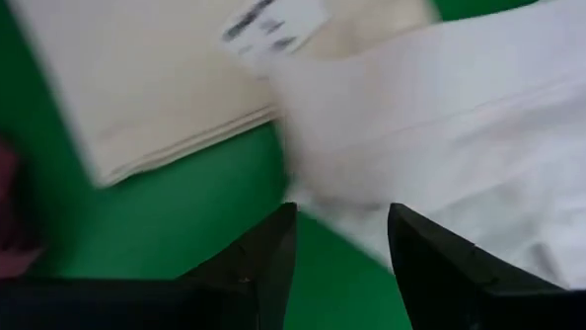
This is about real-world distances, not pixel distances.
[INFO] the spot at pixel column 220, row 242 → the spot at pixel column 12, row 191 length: 0.083 meters
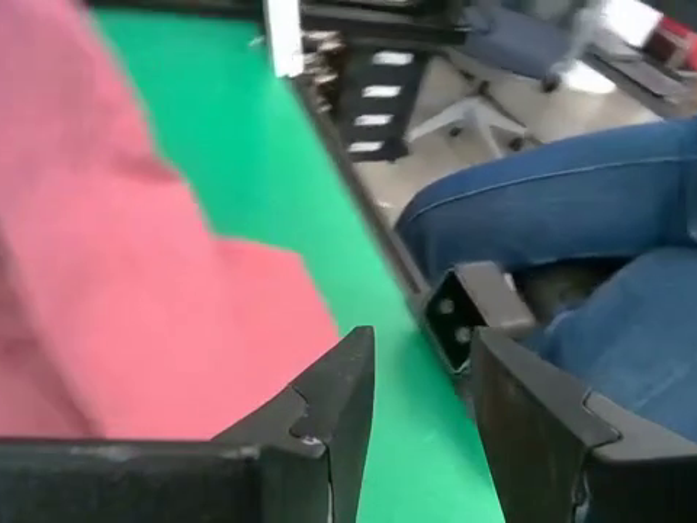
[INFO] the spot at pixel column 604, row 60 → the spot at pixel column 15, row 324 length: 2.506 meters
